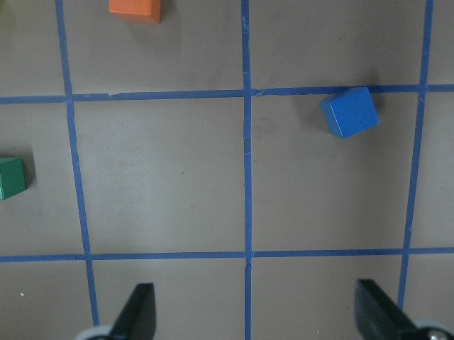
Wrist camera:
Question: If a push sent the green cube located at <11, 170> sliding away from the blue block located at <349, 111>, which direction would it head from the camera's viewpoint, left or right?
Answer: left

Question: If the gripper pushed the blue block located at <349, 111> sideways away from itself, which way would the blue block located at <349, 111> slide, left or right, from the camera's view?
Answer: right

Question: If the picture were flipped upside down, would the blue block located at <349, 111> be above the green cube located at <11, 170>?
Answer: no

